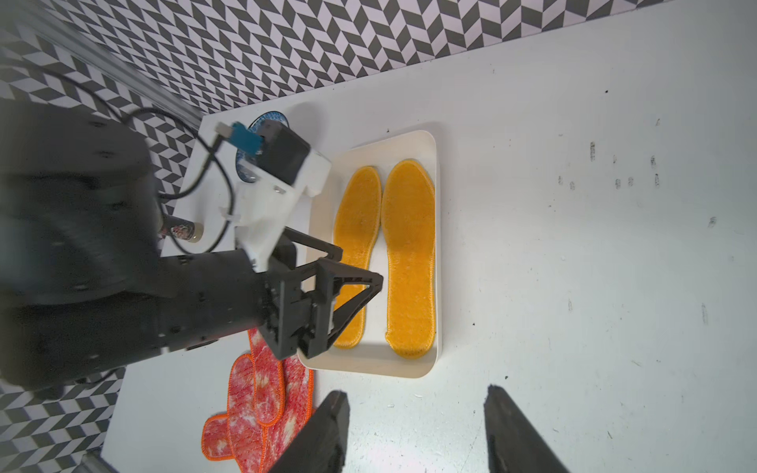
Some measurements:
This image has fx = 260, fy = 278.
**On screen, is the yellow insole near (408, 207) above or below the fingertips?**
In the photo, the yellow insole near (408, 207) is above the fingertips.

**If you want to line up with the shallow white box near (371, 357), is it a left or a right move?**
Easy: left.

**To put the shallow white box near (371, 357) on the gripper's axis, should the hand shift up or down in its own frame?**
It's down in the gripper's frame.

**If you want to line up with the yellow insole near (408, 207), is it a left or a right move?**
Easy: right.

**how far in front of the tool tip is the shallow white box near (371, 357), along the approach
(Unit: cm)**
I'd say 16.7 cm.

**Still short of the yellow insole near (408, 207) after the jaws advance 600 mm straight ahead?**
no

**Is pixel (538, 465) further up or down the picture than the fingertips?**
Pixel (538, 465) is further down in the picture.

